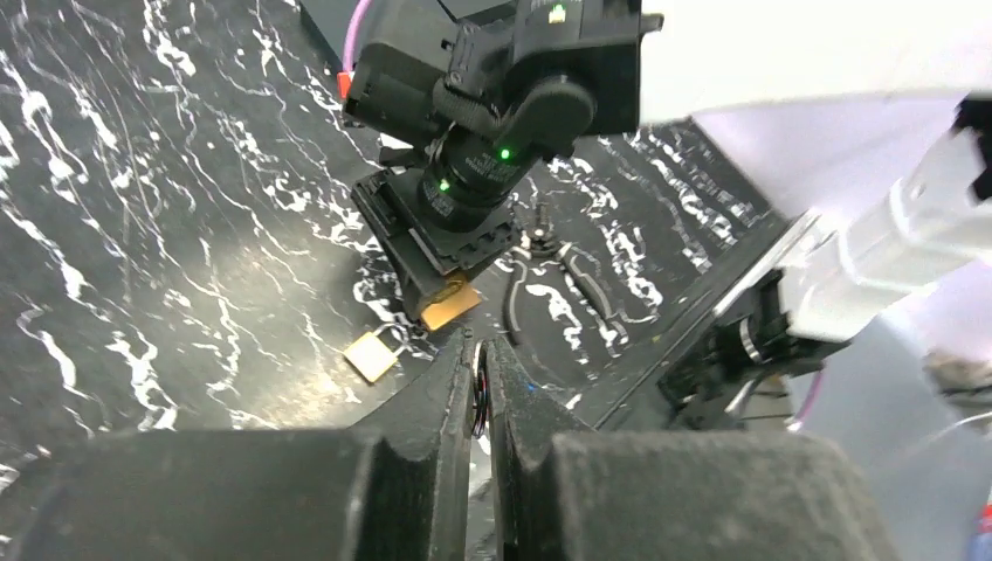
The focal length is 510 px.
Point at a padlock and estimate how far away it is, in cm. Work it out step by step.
Location: (370, 355)
Edges: (361, 336), (390, 367)
Span in the image = √((390 - 361)² + (367 - 336)²) = 42 px
True span ≈ 3.7 cm
Depth = focal length × true span / span in the image = 510 × 3.7 / 42 = 44.9 cm
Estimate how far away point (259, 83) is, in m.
0.532
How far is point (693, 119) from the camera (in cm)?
71.0
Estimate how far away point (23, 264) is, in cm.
40.5
